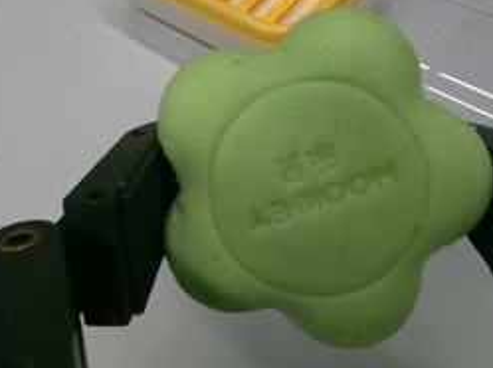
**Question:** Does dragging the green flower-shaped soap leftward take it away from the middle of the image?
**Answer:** no

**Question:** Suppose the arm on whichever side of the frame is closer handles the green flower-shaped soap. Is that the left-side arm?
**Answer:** no

